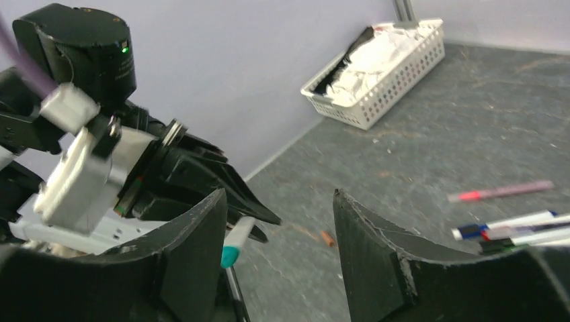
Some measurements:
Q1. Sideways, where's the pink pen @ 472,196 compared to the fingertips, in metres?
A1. 0.271 metres right to line up with the pink pen @ 472,196.

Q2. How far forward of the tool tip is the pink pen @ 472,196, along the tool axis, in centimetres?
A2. Looks like 14.1 centimetres.

